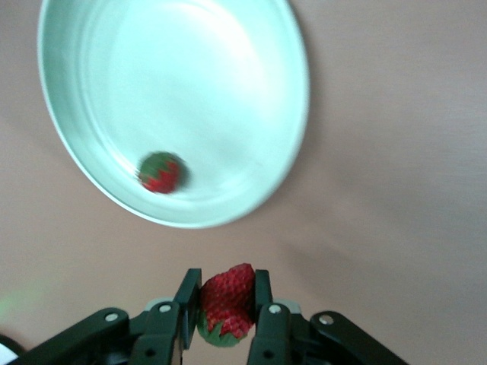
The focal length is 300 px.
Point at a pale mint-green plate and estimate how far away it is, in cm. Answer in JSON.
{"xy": [200, 80], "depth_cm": 20.5}
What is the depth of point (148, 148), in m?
0.239
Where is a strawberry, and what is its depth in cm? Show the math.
Pixel: (160, 167)
Edge pixels: (139, 169), (178, 174)
Apparent size = sqrt((178 - 139)**2 + (174 - 169)**2) = 39 px
Physical size ~ 3.0 cm
Distance from the camera = focal length * physical size / apparent size = 300 * 3.0 / 39 = 23.1 cm
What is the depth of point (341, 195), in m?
0.211
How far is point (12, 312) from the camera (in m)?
0.422
